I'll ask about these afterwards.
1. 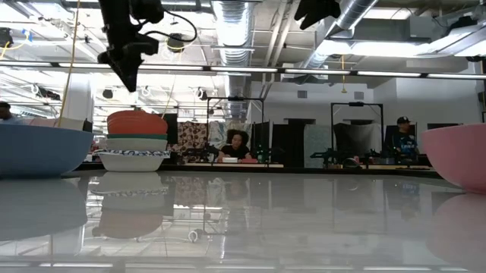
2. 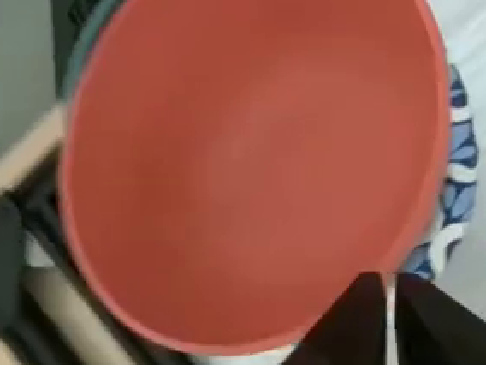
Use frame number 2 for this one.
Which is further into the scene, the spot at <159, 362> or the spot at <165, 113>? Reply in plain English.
The spot at <159, 362>, it's more distant.
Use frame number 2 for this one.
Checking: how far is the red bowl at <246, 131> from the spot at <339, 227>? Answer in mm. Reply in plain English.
Looks like 54 mm.
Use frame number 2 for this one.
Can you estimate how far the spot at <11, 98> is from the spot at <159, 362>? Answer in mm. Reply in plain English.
Estimated: 1177 mm.
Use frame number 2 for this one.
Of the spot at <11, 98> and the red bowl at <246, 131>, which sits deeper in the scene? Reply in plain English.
The farther one is the spot at <11, 98>.
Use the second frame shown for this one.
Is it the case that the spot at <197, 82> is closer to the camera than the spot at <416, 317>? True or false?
False
